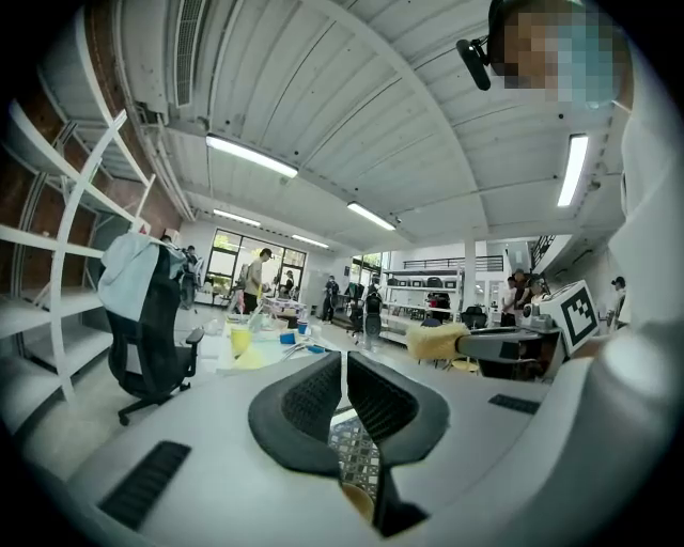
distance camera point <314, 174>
92.8in.
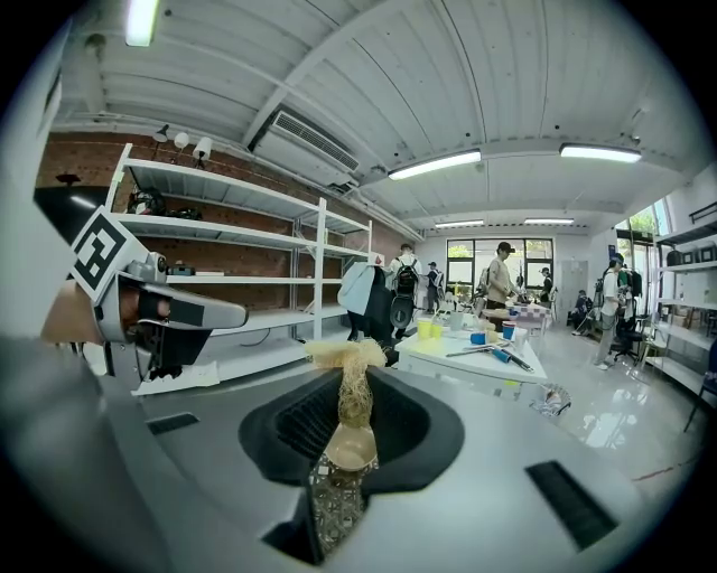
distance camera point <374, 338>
50.2in.
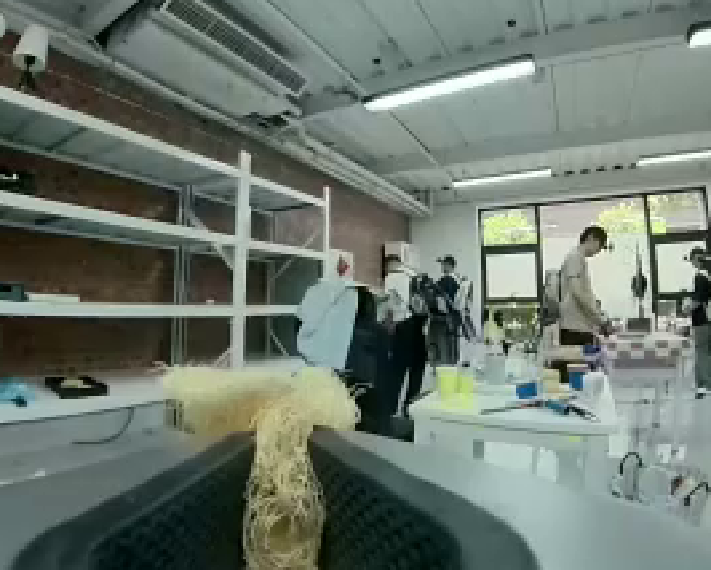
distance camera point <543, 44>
96.3in.
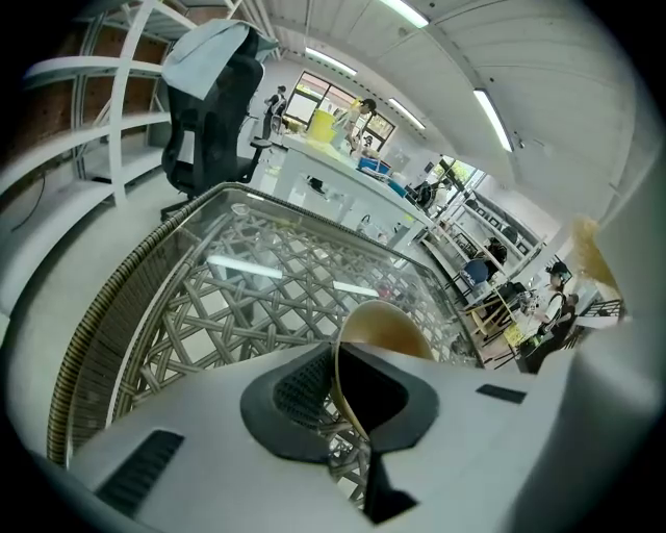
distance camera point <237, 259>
6.9in.
